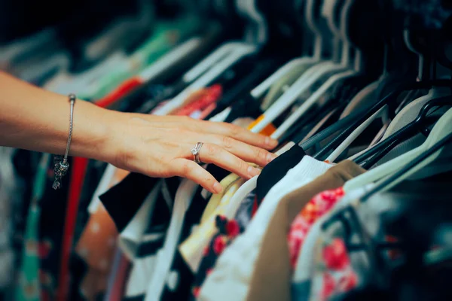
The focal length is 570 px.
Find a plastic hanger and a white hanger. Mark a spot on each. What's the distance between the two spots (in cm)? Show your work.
Plastic hanger: pixel (410, 107), depth ≈ 59.2 cm
White hanger: pixel (377, 114), depth ≈ 61.3 cm
Gap in the image plane ≈ 2.8 cm
Depth gap = 61.3 − 59.2 = 2.1 cm
Distance = √(gap in the image plane² + depth gap²) = √(2.8² + 2.1²) = 3.5 cm
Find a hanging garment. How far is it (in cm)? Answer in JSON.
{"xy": [98, 246], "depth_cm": 70.5}
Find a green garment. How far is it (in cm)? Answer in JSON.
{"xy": [144, 56], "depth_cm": 89.4}
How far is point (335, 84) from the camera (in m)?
0.69
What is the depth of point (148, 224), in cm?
64.2
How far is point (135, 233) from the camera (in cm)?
63.1
